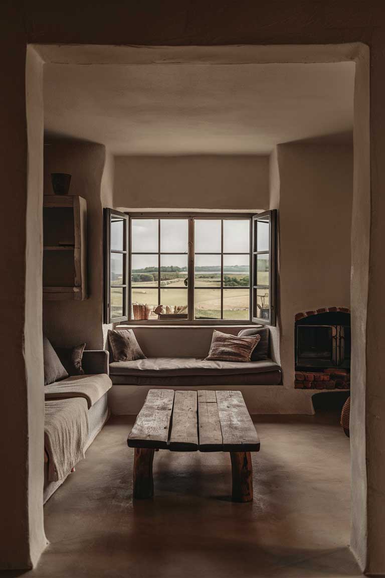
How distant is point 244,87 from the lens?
3.84 meters

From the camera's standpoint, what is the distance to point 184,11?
2316mm

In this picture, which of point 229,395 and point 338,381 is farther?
point 338,381

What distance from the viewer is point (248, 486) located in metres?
3.25

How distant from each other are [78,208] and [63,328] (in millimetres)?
1362

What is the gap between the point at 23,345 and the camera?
7.62 feet

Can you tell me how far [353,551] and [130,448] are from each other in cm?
229

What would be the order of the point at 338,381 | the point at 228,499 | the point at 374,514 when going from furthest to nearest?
the point at 338,381, the point at 228,499, the point at 374,514

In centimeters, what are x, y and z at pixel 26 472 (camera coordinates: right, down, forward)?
(-79, 87, 234)

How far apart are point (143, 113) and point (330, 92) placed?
5.33 feet

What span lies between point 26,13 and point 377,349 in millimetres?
2284

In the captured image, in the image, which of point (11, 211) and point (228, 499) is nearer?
point (11, 211)

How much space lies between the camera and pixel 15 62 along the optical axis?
7.62ft

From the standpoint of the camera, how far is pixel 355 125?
8.34ft

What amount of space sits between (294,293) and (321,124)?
1838mm

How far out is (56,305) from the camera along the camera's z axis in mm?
5527

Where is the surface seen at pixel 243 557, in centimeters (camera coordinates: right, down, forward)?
(26, 136, 252)

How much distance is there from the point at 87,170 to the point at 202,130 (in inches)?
55.1

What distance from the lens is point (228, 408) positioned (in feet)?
12.9

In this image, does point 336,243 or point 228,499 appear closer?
point 228,499

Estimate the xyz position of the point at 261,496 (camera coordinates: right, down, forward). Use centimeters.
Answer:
(46, 140, 333)

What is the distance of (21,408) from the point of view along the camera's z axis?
7.64 feet

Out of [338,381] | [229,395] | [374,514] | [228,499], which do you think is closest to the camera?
[374,514]
